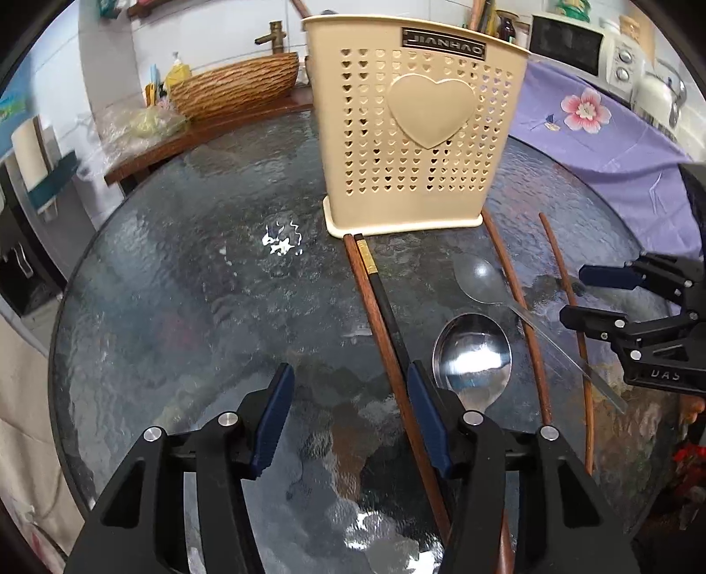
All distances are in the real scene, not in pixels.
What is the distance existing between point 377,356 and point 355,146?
12.2cm

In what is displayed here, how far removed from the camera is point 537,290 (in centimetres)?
17.0

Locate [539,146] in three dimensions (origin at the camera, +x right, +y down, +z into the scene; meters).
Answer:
(0.470, -0.379, 0.480)

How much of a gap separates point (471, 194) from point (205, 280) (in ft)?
0.701

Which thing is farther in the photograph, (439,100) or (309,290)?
(309,290)

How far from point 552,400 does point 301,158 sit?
1.157ft

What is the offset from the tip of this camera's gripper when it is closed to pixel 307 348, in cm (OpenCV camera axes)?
(-2.5, -0.6, 1.7)

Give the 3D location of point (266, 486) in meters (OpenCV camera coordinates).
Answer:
(-0.041, 0.090, 0.101)

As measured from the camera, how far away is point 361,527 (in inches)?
3.50

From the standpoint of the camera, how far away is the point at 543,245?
20.2cm

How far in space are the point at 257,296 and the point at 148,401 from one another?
10.3 cm

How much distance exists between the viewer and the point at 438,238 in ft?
0.662

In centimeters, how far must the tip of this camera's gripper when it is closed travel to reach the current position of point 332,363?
1.5

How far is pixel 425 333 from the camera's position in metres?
0.152

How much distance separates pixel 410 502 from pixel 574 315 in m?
0.151

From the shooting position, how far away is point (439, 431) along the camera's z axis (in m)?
0.072

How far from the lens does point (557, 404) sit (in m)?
0.117

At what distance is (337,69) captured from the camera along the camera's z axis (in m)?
0.103

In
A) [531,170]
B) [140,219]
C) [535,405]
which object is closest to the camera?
[535,405]

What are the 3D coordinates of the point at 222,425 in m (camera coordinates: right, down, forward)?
(-0.041, 0.041, 0.072)

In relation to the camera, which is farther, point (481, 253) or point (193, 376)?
point (481, 253)

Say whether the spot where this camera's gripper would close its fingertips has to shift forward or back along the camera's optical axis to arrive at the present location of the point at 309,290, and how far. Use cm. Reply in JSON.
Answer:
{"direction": "forward", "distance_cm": 4.3}

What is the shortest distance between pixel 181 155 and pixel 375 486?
0.554 metres

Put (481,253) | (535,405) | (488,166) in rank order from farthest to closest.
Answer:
(481,253) → (488,166) → (535,405)

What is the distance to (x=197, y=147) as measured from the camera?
1.299ft

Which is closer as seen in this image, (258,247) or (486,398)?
(486,398)

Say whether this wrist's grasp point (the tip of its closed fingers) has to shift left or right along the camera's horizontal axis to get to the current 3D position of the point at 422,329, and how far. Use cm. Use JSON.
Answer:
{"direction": "right", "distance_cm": 4.1}
